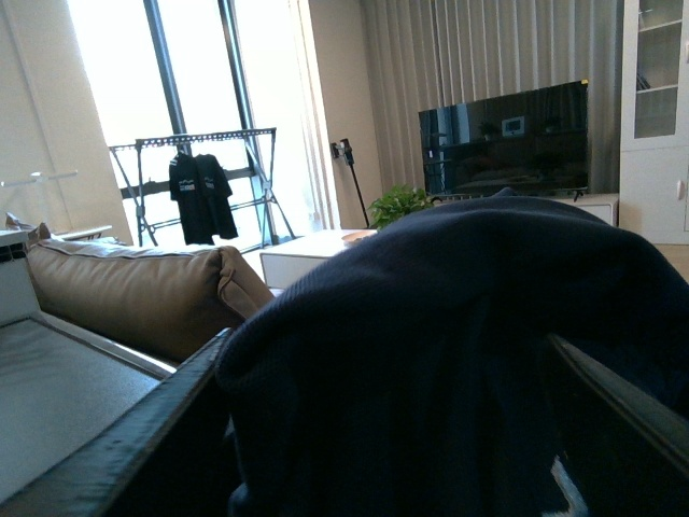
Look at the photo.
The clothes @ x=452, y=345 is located 1.7 cm from the end effector's fingertips.
